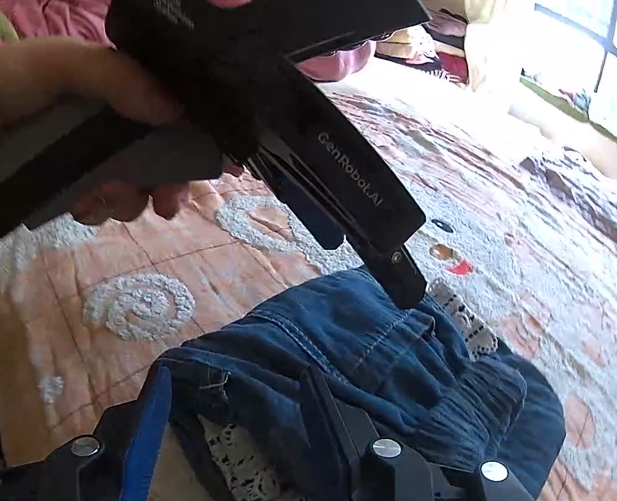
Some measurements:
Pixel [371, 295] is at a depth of two hundred ten millimetres.
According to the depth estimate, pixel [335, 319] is one hundred eighty-eight millimetres from the camera.
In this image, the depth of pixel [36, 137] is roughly one hundred nine millimetres.
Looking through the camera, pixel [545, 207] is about six hundred ten millimetres away.
